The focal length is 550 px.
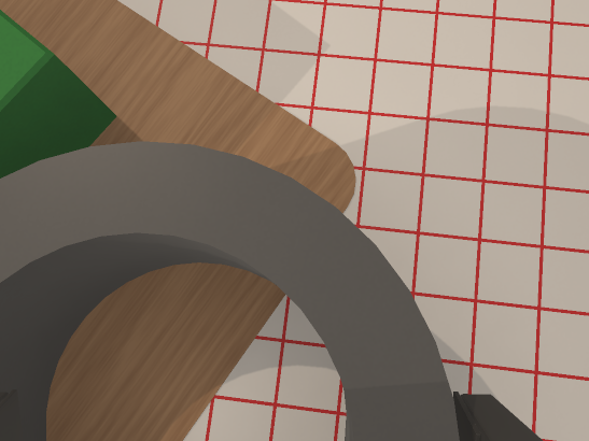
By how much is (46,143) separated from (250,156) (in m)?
0.051

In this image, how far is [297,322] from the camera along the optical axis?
5.58 inches

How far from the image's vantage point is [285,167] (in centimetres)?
14.9

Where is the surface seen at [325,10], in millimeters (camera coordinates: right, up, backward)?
(9, 60, -157)

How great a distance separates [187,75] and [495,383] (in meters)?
0.116

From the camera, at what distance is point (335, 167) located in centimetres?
14.8

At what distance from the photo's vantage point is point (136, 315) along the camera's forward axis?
0.144 meters

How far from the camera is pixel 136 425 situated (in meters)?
0.139

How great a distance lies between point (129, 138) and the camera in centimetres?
15.3

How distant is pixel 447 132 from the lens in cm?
14.9

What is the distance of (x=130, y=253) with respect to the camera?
0.389 ft

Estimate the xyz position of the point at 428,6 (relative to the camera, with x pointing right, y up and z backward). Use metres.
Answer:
(0.038, 0.060, -0.156)

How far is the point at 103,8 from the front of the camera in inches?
6.35

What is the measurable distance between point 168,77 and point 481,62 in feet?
0.287

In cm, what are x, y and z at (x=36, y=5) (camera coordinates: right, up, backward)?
(-7.6, 6.3, -16.3)
